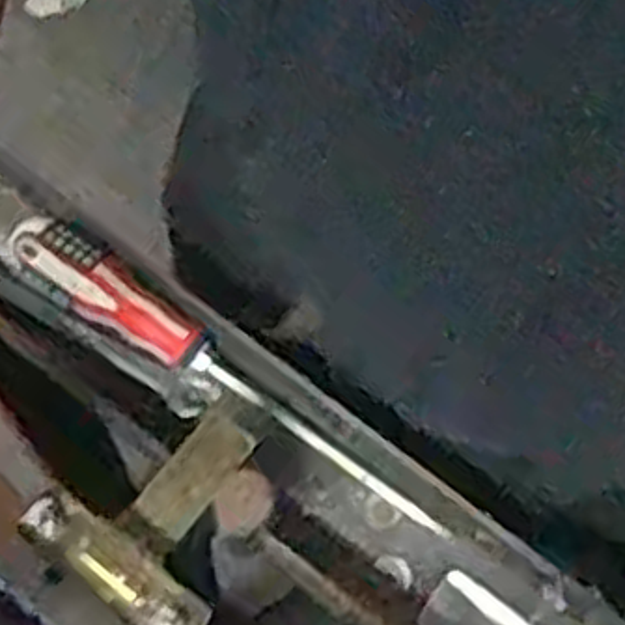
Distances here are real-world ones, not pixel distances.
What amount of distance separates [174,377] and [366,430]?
0.300 ft

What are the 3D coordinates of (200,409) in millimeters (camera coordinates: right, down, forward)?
(-52, 44, 558)

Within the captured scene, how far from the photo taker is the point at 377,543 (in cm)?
53.5

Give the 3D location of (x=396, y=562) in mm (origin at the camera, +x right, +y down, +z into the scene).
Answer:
(36, 108, 532)

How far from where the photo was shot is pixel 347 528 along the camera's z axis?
21.08 inches

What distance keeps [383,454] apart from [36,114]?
22.3 centimetres

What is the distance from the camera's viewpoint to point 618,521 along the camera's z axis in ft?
1.690

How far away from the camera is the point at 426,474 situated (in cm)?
54.0

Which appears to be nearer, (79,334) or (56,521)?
(56,521)

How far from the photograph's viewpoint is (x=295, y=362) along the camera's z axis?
0.557m

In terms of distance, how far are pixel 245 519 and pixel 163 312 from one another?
0.110 metres

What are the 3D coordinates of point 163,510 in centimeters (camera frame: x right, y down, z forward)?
(-6.1, 8.0, 49.8)

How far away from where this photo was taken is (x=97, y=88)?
0.546 meters

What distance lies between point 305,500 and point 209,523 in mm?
58

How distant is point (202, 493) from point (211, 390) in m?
0.067

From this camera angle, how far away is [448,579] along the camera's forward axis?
53.0 centimetres

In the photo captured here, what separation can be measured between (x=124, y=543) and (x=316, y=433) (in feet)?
0.339

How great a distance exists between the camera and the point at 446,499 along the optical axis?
537mm

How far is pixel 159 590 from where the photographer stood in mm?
481

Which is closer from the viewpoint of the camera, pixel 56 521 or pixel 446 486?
pixel 56 521
